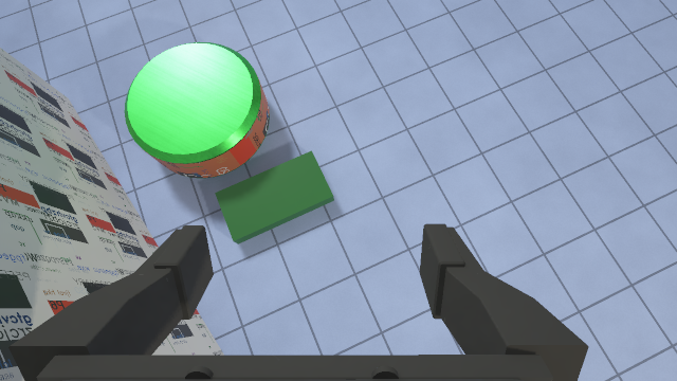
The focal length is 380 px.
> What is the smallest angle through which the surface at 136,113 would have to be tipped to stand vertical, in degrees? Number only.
90
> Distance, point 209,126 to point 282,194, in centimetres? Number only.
5.9
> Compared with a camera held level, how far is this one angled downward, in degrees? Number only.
73
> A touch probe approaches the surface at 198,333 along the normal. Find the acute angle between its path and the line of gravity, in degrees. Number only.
90
